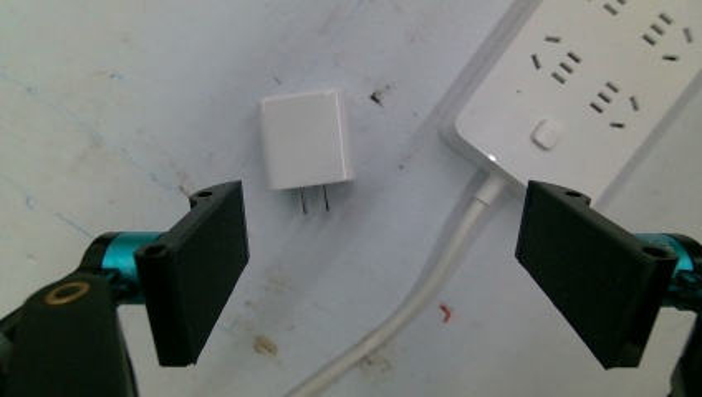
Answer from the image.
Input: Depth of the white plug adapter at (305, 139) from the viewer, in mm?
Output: 191 mm
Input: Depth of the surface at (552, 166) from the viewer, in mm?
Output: 183 mm
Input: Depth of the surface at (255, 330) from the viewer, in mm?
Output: 217 mm
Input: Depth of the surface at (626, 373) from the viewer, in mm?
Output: 221 mm
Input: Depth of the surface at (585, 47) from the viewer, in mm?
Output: 180 mm
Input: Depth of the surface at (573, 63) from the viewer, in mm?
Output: 180 mm
